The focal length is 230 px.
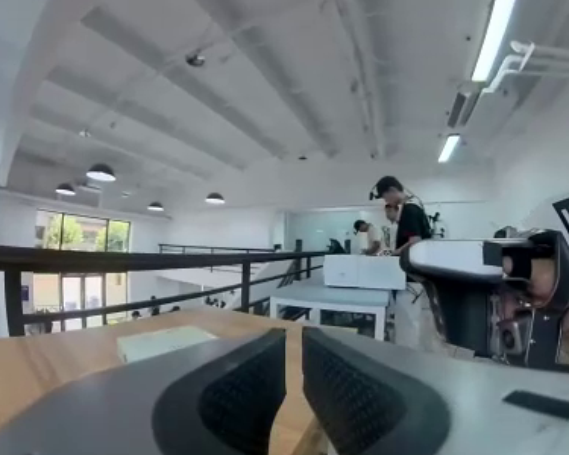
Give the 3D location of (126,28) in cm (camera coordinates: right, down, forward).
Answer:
(-221.0, -268.0, 216.9)

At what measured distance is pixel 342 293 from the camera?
66.48 inches

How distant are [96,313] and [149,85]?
13.900 ft

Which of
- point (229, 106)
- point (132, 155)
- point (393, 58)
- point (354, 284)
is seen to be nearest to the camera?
point (354, 284)

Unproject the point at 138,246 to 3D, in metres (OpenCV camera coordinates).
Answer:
(-5.458, 0.753, 7.916)

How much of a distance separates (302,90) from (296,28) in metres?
1.330

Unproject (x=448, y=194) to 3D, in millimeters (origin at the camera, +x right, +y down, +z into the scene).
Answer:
(4114, -788, 4967)

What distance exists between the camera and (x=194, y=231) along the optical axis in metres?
7.980

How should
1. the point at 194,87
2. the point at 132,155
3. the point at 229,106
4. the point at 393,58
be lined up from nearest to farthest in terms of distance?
the point at 393,58
the point at 194,87
the point at 229,106
the point at 132,155

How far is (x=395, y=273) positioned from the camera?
5.467 ft

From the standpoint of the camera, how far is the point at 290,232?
7081 millimetres

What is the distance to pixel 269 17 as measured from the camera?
2.053m

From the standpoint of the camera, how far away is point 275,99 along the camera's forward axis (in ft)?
13.095

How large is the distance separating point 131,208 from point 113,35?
6.256 meters

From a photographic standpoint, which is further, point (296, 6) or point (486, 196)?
point (486, 196)

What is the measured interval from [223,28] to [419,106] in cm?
345.7

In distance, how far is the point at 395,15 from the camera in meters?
1.813

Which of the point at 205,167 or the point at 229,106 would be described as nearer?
the point at 229,106

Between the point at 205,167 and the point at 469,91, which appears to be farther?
the point at 205,167

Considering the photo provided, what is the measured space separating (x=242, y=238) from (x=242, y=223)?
487mm

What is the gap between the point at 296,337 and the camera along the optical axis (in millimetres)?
808

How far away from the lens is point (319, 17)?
210.0 cm

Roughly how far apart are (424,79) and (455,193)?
3.370 meters
